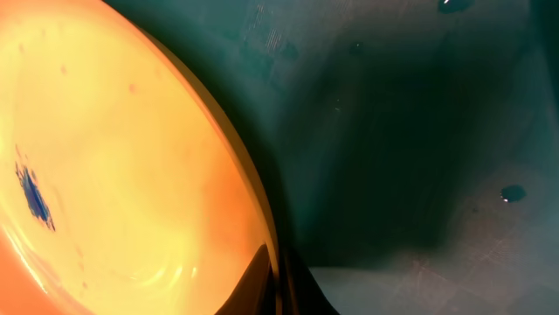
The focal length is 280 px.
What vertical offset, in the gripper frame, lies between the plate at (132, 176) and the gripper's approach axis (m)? 0.018 metres up.
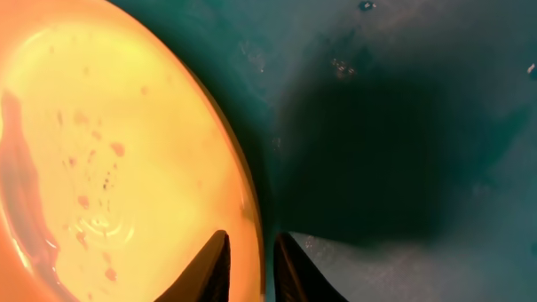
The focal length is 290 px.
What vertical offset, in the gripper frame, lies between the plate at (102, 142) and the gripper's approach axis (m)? 0.018 metres up.
